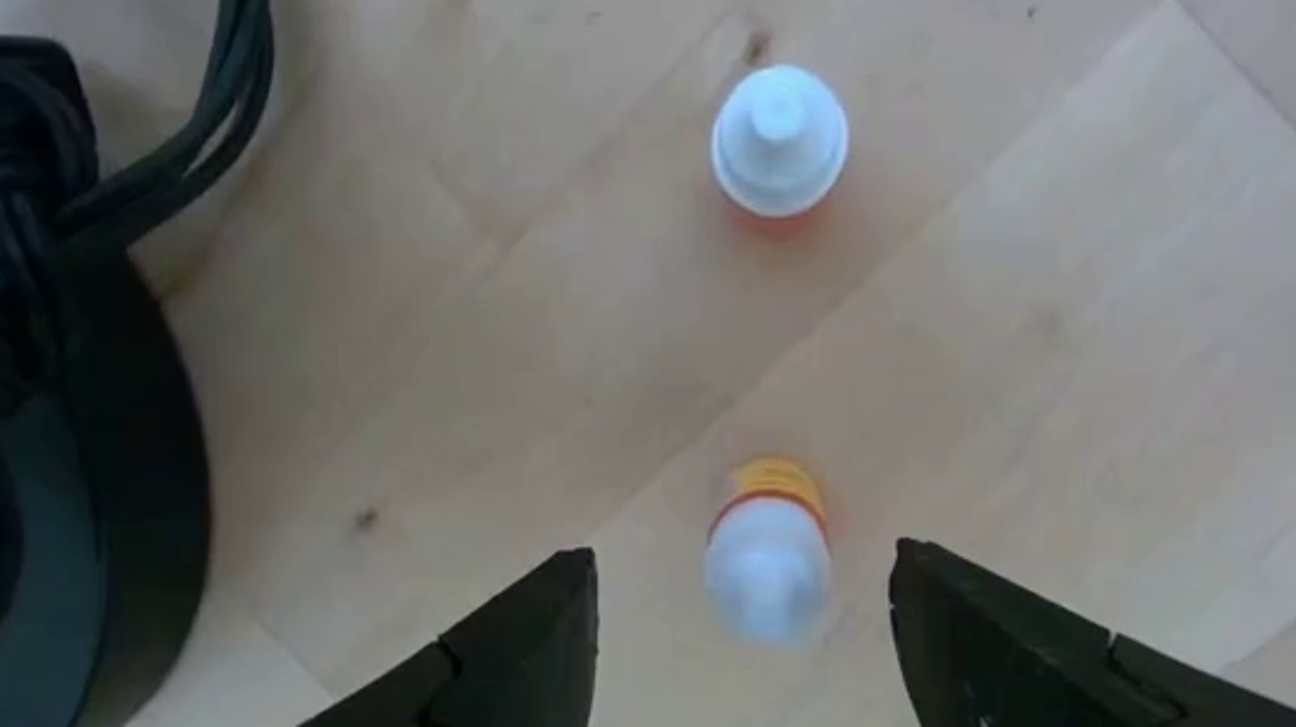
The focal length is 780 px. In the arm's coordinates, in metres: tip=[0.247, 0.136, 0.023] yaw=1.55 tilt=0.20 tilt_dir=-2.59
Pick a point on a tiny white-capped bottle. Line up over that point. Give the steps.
Tiny white-capped bottle: at (769, 550)
Where the gripper would land: (738, 563)
Error right in the image: about 0.004 m
Error up in the image: about 0.003 m
Image right, in the arm's axes = (cos(yaw), sin(yaw)) = (cos(1.55), sin(1.55)) = (0.021, 1.000)
Image up, in the arm's axes = (-sin(yaw), cos(yaw)) = (-1.000, 0.021)
Move = error right * image right + error up * image up = 0.004 * (0.021, 1.000) + 0.003 * (-1.000, 0.021) = (-0.003, 0.004) m
Target = tip + move = (0.247, 0.136) + (-0.003, 0.004) = (0.244, 0.140) m
Length of the move = sqrt((-0.003)^2 + 0.004^2) = 0.005 m
Lined up before the move (within 0.02 m)? 0.005 < 0.02, so yes
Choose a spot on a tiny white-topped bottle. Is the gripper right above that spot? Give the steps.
Tiny white-topped bottle: at (781, 128)
Where the gripper would land: (738, 563)
Error right in the image: about 0.004 m
Error up in the image: about 0.055 m
Image right, in the arm's axes = (cos(yaw), sin(yaw)) = (cos(1.55), sin(1.55)) = (0.021, 1.000)
Image up, in the arm's axes = (-sin(yaw), cos(yaw)) = (-1.000, 0.021)
Move = error right * image right + error up * image up = 0.004 * (0.021, 1.000) + 0.055 * (-1.000, 0.021) = (-0.055, 0.005) m
Target = tip + move = (0.247, 0.136) + (-0.055, 0.005) = (0.192, 0.141) m
Length of the move = sqrt((-0.055)^2 + 0.005^2) = 0.055 m
Lined up (within 0.02 m)? 0.055 >= 0.02, so no
